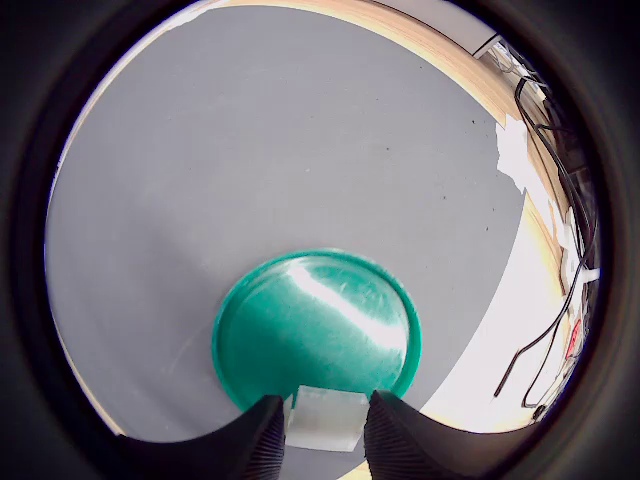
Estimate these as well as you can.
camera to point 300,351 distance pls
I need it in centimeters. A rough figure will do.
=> It's about 10cm away.
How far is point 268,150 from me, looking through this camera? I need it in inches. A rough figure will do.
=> Point 268,150 sits about 4in away.
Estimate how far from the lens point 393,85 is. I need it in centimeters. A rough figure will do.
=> Roughly 12cm from the viewpoint.
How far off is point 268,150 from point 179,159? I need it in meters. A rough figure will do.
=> Approximately 0.04m.
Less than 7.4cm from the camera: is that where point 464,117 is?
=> no
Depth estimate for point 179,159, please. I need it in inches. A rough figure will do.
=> 4in from the camera.
